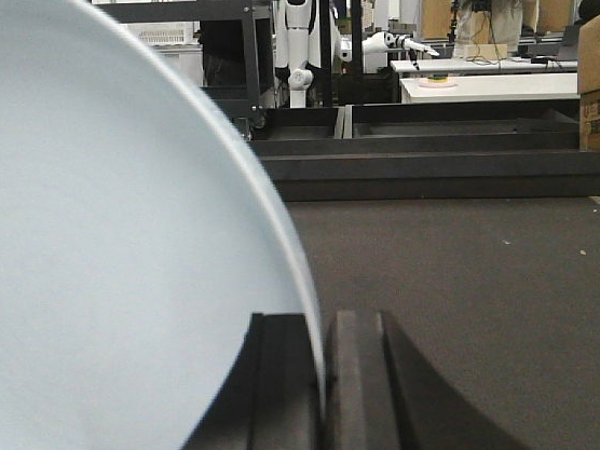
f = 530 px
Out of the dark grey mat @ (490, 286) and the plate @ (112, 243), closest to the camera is the plate.
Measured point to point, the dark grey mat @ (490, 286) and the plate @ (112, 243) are 24 in apart.
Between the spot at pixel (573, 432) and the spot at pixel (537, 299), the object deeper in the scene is the spot at pixel (537, 299).
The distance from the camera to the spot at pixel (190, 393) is 6 in.
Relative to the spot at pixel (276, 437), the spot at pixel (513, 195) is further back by 35 in.
